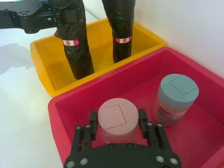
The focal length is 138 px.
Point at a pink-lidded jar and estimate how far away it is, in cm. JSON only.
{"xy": [116, 123], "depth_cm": 15.9}
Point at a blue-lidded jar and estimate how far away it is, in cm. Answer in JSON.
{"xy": [176, 98], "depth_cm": 17.0}
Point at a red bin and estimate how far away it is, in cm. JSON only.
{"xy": [143, 75], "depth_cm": 26.9}
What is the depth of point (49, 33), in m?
0.438
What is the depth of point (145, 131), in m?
0.147
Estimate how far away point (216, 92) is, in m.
0.205
